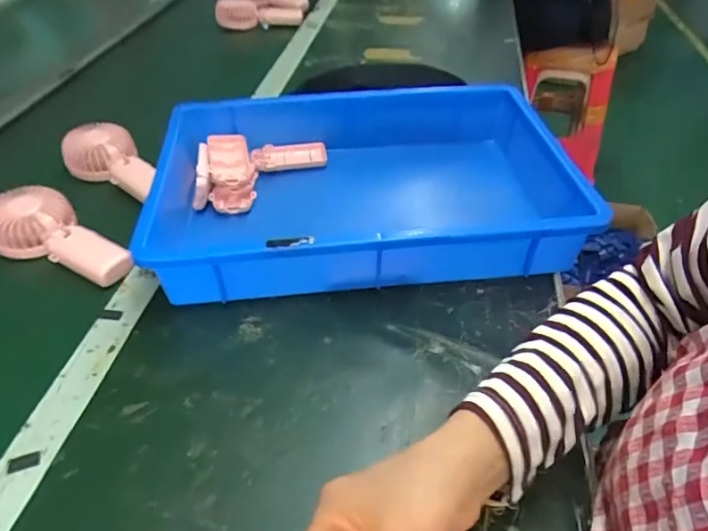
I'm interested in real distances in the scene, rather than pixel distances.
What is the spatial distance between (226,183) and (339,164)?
158mm

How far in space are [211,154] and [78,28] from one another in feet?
4.005

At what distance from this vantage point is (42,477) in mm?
376

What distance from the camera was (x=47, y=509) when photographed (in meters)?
0.358

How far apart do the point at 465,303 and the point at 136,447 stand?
31.6cm

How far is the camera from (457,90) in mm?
683

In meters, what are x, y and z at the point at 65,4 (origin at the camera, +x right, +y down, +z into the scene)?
(-0.799, -0.725, 1.401)

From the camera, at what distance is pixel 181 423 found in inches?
16.02

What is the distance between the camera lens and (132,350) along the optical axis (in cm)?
45.6

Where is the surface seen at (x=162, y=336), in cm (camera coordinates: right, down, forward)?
(-17.9, 6.6, 47.3)

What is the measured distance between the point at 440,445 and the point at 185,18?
4.018ft

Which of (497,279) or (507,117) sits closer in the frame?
(497,279)

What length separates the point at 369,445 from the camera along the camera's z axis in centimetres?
39.2

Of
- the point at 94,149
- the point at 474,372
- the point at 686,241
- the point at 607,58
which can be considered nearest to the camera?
the point at 686,241

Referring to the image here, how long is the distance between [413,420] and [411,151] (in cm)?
40.5

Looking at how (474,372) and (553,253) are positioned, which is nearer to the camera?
(474,372)

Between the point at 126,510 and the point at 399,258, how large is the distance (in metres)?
0.294

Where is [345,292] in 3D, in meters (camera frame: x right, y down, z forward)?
(-0.009, 0.027, 0.509)

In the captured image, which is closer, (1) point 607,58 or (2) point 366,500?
(2) point 366,500

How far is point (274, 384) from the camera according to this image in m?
0.430

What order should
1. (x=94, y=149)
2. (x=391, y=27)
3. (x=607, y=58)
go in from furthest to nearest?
(x=607, y=58)
(x=391, y=27)
(x=94, y=149)

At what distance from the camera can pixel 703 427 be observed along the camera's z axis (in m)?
0.229

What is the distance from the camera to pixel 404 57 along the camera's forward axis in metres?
1.055
